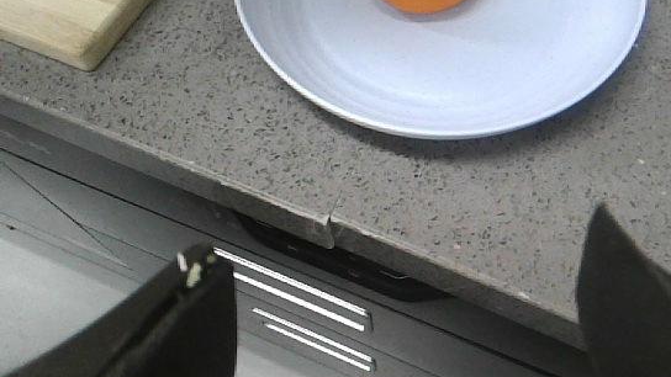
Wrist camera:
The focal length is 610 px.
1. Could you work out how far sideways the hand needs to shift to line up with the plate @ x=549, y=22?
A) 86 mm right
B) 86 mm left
A) 86 mm right
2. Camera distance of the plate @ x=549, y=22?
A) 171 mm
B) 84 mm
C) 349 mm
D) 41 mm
C) 349 mm
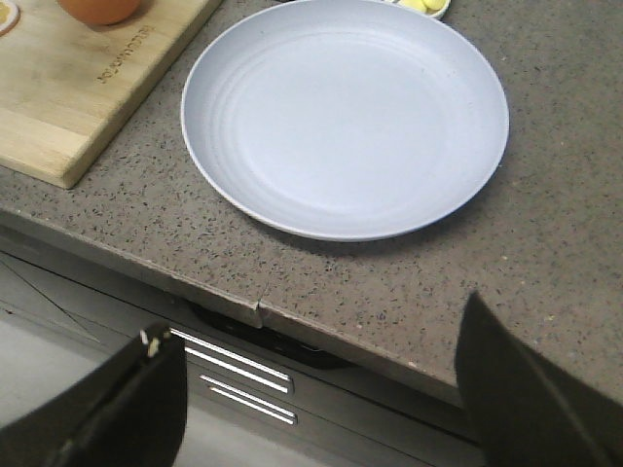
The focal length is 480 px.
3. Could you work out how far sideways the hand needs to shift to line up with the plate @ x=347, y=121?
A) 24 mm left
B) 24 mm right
B) 24 mm right
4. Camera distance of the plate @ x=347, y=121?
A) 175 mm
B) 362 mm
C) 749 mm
B) 362 mm
